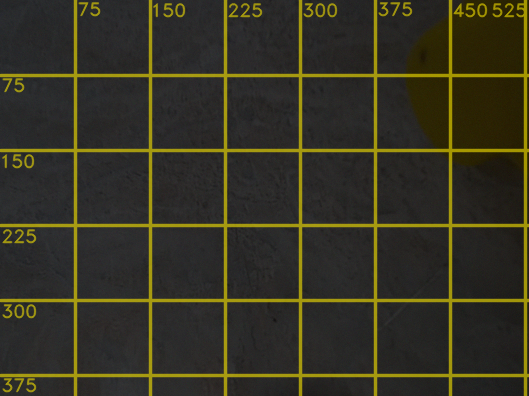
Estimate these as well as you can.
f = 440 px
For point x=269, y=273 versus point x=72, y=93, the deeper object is point x=72, y=93.
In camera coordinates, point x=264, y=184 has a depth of 5.3 inches.
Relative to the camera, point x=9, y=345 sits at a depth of 5.3 inches.
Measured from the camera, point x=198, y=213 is 5.3 inches away.
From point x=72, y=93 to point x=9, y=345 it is 3.3 inches.
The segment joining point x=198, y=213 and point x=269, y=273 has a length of 1.1 inches.
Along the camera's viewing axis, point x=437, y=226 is 4.7 inches out.
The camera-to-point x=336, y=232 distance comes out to 4.9 inches.
